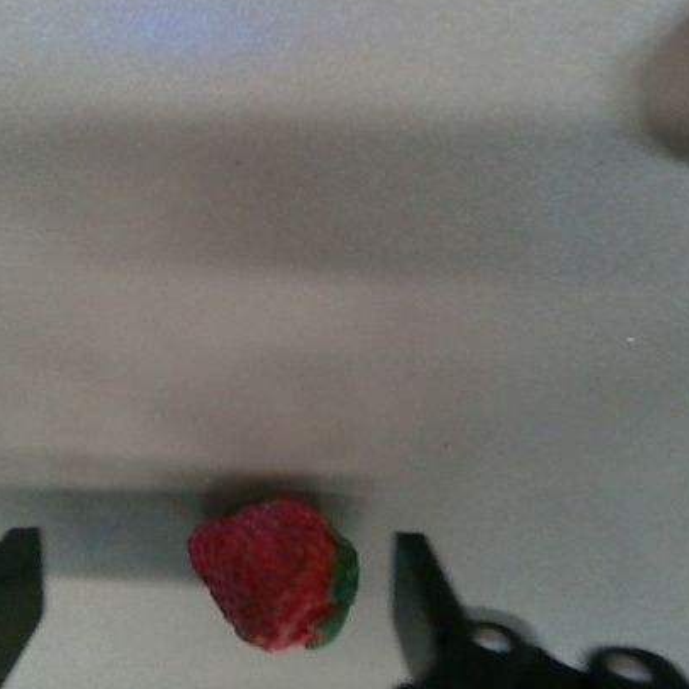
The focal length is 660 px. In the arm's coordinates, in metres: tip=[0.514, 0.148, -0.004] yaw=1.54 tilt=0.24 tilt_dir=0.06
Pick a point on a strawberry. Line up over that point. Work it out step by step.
Strawberry: pixel (275, 567)
Spot straight below the gripper: (224, 550)
Offset right in the picture ≈ 0.013 m
Offset up in the picture ≈ 0.011 m (measured parallel to the ground, though from here the point appears below the landing spot)
Picture right, in the arm's axes = (cos(yaw), sin(yaw)) = (cos(1.54), sin(1.54)) = (0.031, 1.000)
Picture up, in the arm's axes = (-sin(yaw), cos(yaw)) = (-1.000, 0.031)
Move = offset right × picture right + offset up × picture up = 0.013 × (0.031, 1.000) + 0.011 × (-1.000, 0.031) = (-0.011, 0.013) m
New position = tip + move = (0.514, 0.148) + (-0.011, 0.013) = (0.503, 0.161) m
Distance to move = √((-0.011)² + 0.013²) = 0.017 m
Lined up to begin with (within 0.02 m)? 0.017 < 0.02, so yes
